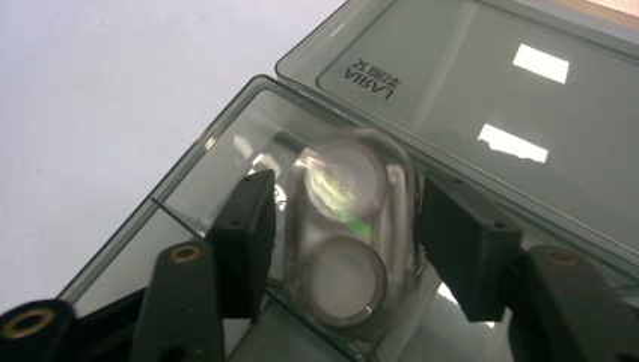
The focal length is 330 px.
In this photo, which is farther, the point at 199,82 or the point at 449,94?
the point at 199,82

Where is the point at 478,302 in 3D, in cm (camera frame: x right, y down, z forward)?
(3.4, 2.5, 6.9)

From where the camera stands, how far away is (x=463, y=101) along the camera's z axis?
6.39 inches

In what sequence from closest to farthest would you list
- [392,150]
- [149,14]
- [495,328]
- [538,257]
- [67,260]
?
[538,257], [392,150], [495,328], [67,260], [149,14]

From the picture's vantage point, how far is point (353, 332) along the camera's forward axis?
0.254ft

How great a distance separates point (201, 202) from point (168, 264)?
9.3cm

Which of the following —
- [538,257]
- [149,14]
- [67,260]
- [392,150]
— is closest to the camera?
[538,257]

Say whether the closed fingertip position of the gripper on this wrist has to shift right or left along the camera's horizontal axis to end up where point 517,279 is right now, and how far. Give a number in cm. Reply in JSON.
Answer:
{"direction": "right", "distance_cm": 3.0}

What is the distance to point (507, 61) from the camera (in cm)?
17.0

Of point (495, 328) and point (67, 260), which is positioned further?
point (67, 260)

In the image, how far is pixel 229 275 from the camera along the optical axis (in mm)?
72

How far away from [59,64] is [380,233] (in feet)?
0.755

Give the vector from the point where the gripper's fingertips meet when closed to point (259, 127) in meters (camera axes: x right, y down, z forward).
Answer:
(-0.038, -0.036, 0.052)

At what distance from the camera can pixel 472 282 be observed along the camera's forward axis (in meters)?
0.070

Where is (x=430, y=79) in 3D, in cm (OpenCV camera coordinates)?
(5.8, -5.3, 16.8)

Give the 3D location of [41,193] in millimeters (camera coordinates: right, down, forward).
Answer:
(-144, 6, 169)

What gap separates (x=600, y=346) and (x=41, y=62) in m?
0.282

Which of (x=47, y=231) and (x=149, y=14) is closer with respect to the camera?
(x=47, y=231)

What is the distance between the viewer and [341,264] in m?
0.078

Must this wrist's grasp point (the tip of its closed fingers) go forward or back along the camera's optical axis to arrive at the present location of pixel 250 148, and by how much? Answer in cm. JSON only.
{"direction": "forward", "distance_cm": 5.0}

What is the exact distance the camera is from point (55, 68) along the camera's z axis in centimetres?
20.0

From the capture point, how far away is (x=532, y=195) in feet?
0.469

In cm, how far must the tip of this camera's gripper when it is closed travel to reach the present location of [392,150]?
3.0

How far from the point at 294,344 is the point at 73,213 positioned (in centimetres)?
12.9

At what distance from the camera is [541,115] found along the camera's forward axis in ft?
0.516

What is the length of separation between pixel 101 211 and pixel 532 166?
0.208 m

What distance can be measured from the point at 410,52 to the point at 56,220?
20.2 centimetres
